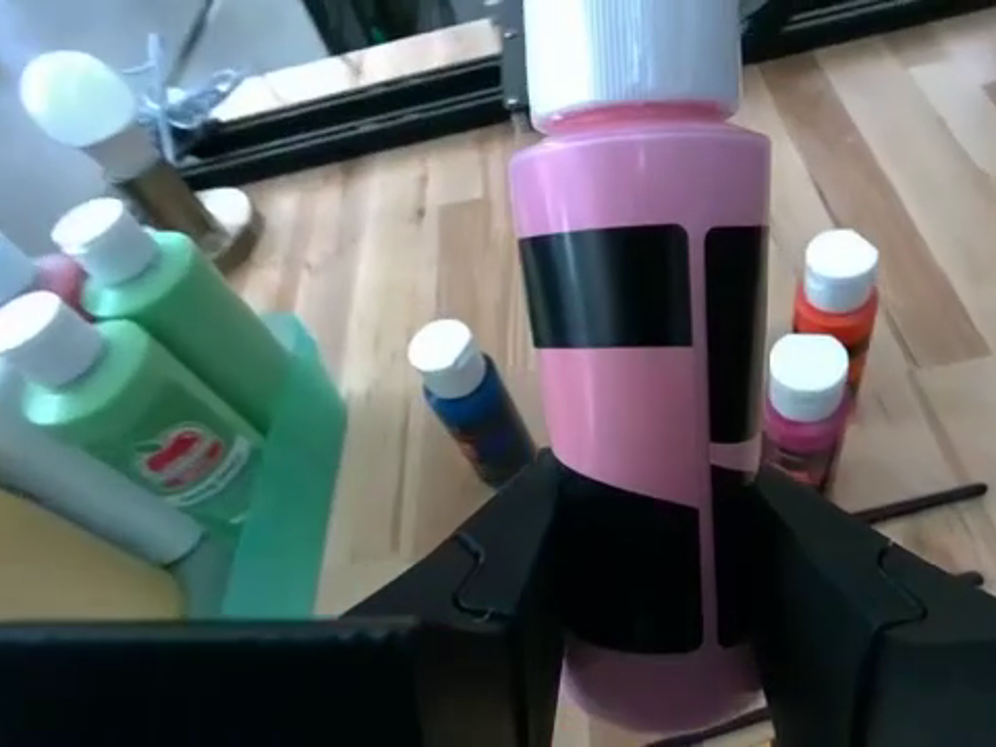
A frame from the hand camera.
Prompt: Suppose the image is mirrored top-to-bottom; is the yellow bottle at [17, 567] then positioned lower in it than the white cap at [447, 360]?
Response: No.

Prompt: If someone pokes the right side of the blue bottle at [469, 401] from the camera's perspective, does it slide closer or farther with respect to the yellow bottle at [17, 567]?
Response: Closer.

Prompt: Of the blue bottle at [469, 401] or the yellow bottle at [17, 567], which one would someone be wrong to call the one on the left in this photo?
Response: The blue bottle.

